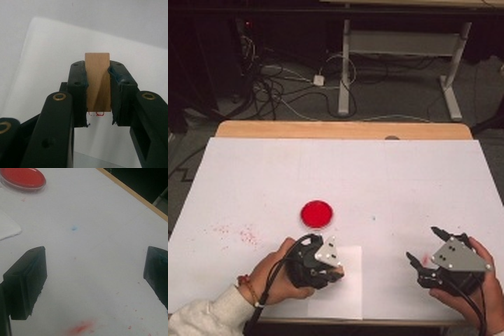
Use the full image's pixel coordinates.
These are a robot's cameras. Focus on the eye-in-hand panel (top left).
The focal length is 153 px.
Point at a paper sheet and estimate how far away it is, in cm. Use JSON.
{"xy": [45, 70], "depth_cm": 13.6}
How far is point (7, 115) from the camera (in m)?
0.128
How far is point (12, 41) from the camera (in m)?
0.144
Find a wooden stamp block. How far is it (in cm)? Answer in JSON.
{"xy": [97, 80], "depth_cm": 10.2}
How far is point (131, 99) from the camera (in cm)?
8.3
